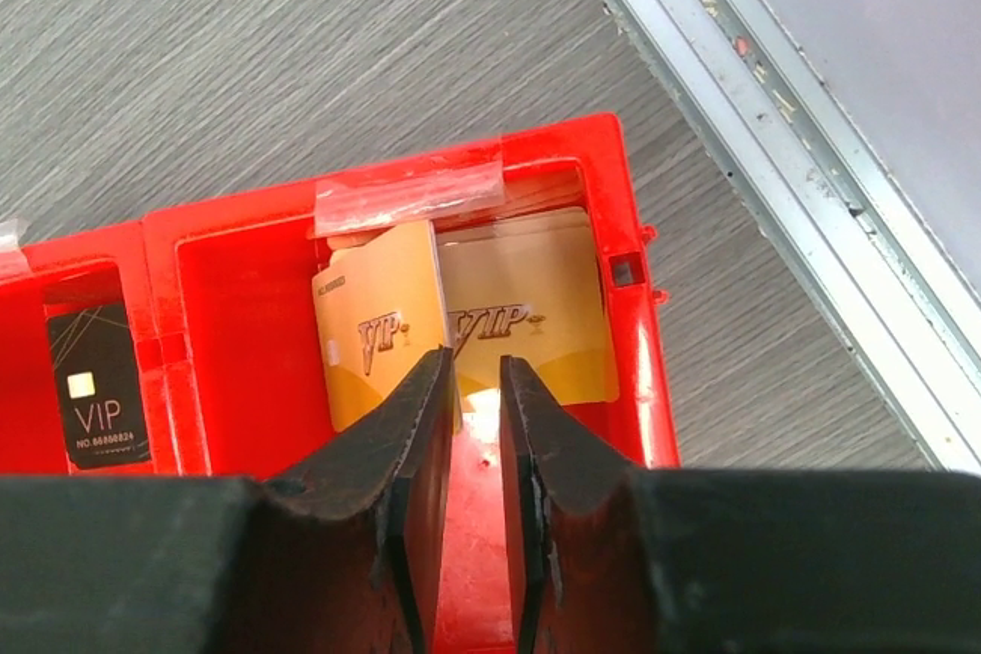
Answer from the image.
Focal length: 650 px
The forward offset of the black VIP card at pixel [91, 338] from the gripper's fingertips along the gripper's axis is 6 centimetres.
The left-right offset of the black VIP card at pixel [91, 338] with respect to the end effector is 14 centimetres left.
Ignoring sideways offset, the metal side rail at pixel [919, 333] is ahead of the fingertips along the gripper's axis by 5 centimetres.
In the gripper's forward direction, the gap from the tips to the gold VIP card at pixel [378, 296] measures 3 centimetres.
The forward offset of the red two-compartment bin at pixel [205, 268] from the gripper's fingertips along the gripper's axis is 3 centimetres.
